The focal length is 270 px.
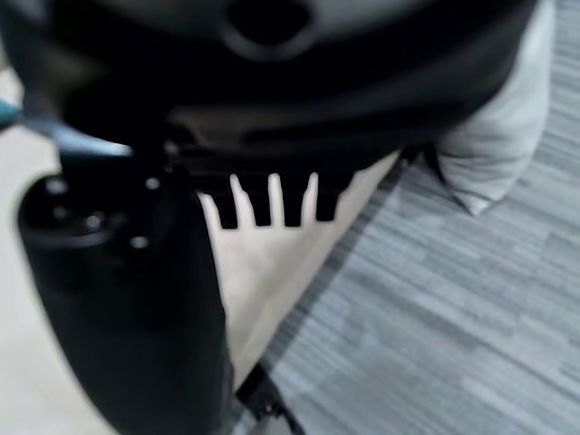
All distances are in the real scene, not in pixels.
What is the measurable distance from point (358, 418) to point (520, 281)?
0.460 metres

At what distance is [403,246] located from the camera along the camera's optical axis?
662 millimetres

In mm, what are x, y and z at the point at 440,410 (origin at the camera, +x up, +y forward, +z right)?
(-338, 501, 281)

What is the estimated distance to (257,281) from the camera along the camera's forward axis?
0.276 meters

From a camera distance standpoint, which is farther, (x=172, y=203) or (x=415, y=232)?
(x=415, y=232)

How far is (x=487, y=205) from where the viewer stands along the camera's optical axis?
0.679 m

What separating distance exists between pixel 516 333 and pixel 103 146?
0.743 metres

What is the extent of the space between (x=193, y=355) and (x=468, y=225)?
75.7cm

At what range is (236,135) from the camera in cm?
6.0

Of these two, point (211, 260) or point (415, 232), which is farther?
point (415, 232)

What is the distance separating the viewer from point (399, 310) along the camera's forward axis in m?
0.592

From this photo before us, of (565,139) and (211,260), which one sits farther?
(565,139)

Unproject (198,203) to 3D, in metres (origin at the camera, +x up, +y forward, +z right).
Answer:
(0.007, 0.082, -0.027)

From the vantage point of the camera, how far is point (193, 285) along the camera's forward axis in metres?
0.080

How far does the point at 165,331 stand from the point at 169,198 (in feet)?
0.121

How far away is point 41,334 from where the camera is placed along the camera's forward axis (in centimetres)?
20.5

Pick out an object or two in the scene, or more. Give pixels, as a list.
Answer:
- pale cushion (497, 137)
- grey floor (435, 307)

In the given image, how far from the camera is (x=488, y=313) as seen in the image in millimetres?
577
